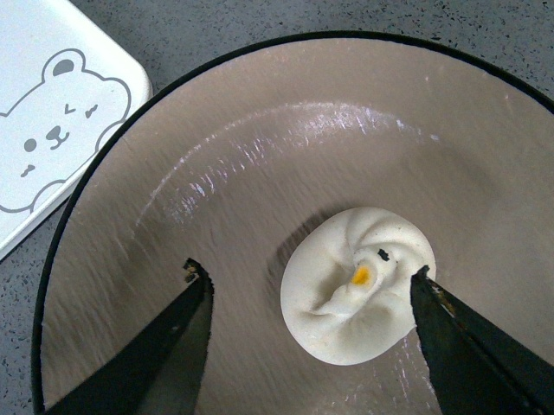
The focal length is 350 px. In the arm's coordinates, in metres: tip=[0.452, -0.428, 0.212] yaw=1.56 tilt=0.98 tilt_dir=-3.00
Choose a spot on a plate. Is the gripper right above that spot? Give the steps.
Plate: pixel (297, 130)
Going straight down, the gripper lands at: (315, 302)
Error right in the image: about -0.006 m
Error up in the image: about 0.081 m
Image right, in the arm's axes = (cos(yaw), sin(yaw)) = (cos(1.56), sin(1.56)) = (0.011, 1.000)
Image up, in the arm's axes = (-sin(yaw), cos(yaw)) = (-1.000, 0.011)
Move = error right * image right + error up * image up = -0.006 * (0.011, 1.000) + 0.081 * (-1.000, 0.011) = (-0.081, -0.005) m
New position = tip + move = (0.452, -0.428) + (-0.081, -0.005) = (0.371, -0.433) m
Distance to move = sqrt((-0.081)^2 + (-0.005)^2) = 0.081 m
Lined up (within 0.02 m)? 0.081 >= 0.02, so no
